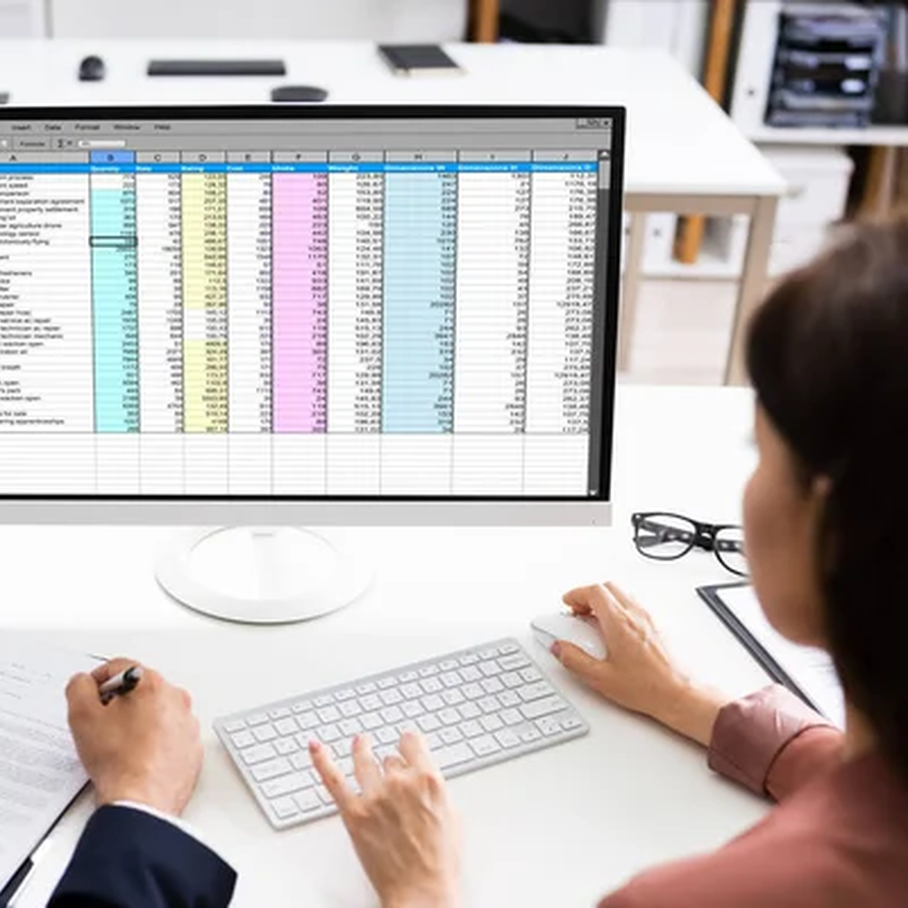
Query: Please, the length of the monitor stand in m? Tell me briefly.
Result: Maybe 0.17 metres.
Query: What depth would a depth sensor at the camera report for the white keyboard in m? Tell me briefly.
Result: The camera is 1.78 metres from the white keyboard.
